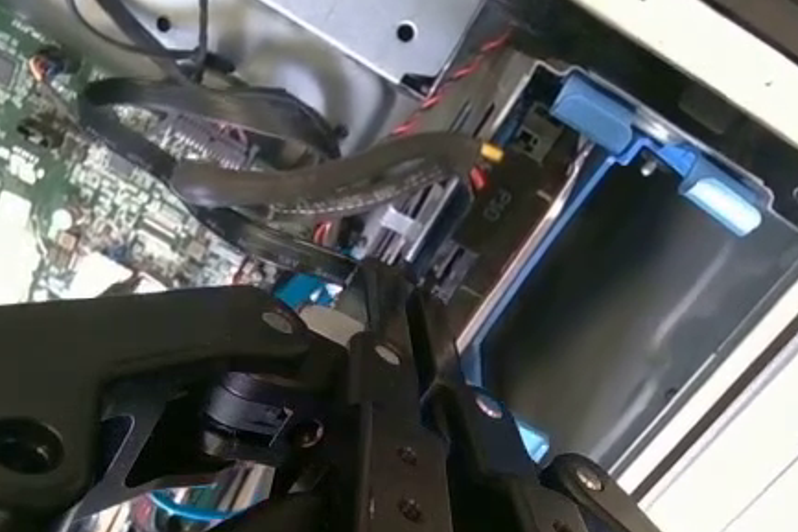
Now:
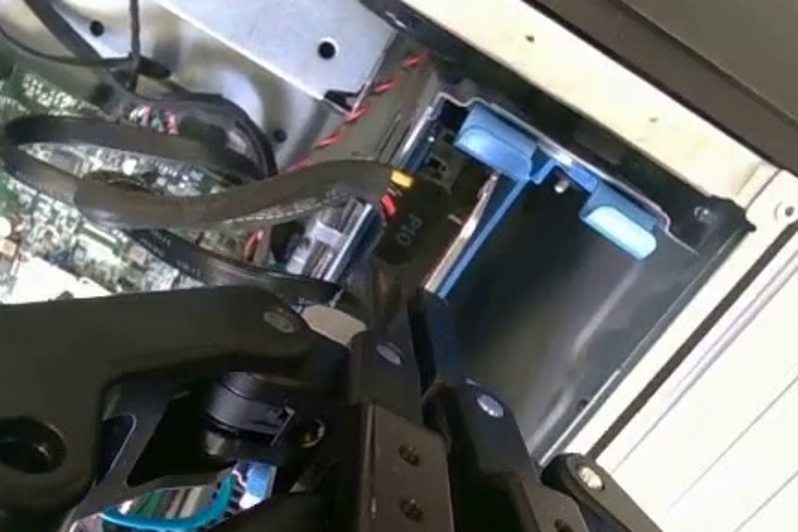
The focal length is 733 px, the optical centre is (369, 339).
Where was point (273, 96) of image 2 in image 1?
[336, 93]
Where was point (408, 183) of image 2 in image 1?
[498, 156]
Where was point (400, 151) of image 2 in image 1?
[489, 126]
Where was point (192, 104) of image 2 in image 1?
[256, 95]
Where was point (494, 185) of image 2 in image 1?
[583, 162]
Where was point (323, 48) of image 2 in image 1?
[402, 31]
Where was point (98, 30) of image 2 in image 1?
[165, 25]
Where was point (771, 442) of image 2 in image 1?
out of view
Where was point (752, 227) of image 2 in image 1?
out of view
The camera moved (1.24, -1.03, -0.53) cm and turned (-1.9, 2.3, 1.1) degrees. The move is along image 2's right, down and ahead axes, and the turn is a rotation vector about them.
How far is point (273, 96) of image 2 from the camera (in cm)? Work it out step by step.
Match in image 1: (336, 93)
Lens distortion: small
With the camera's turn undone = (336, 93) rotated by (1.9, -2.3, -1.1) degrees = (301, 66)
Disparity in y = 66 - 96 = -30 px
Pixels from centre = 66 - 339 = -273 px
Depth = (focal length * move down - pixels from centre * move ahead) / disparity = (733 * (-1.03) - (-273) * (-0.53)) / (-30) = (-754.99 - 144.69) / (-30) = -899.68 / (-30) = 30.0 cm
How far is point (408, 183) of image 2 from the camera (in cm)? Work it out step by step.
Match in image 1: (498, 156)
Lens distortion: small
With the camera's turn undone = (498, 156) rotated by (1.9, -2.3, -1.1) degrees = (465, 129)
Disparity in x = 465 - 408 = 57 px
Pixels from centre = 465 - 369 = 96 px
Depth = (focal length * move right - pixels from centre * move ahead) / disparity = (733 * 1.24 - 96 * (-0.53)) / 57 = (908.92 - (-50.88)) / 57 = 959.8 / 57 = 16.8 cm
